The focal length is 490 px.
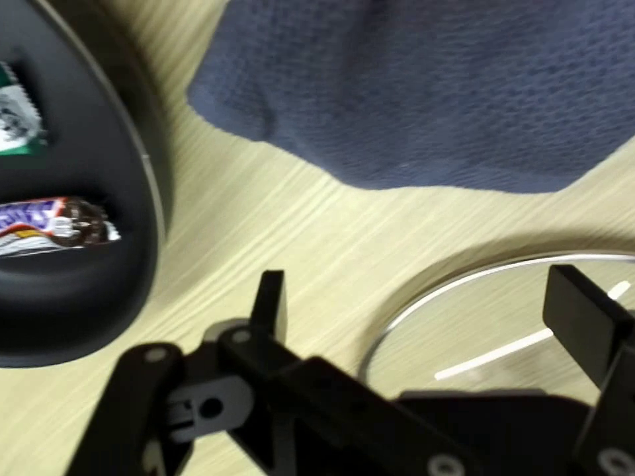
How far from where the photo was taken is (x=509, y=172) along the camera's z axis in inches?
9.60

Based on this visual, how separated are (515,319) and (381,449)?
0.28 metres

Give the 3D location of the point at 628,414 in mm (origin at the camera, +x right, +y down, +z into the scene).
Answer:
(53, 30, 82)

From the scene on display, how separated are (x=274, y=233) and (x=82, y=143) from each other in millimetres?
123

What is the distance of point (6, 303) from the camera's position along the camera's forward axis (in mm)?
340

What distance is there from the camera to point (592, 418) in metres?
0.08

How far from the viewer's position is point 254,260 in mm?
324

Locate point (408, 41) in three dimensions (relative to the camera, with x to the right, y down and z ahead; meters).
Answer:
(0.036, -0.077, 0.190)

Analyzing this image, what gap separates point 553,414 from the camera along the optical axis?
0.302ft

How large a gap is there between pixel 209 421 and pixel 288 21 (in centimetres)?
13.7

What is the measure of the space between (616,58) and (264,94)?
0.477 feet

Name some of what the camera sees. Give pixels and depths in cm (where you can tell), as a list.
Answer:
- glass lid (480, 310)
- brown-and-purple bar (7, 229): 29.3 cm

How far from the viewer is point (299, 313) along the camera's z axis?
34.8 centimetres

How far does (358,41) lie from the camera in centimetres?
18.6

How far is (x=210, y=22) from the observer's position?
0.24 meters

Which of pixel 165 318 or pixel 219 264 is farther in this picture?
pixel 165 318

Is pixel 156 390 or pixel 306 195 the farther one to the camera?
pixel 306 195

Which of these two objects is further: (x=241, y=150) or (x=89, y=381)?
(x=89, y=381)
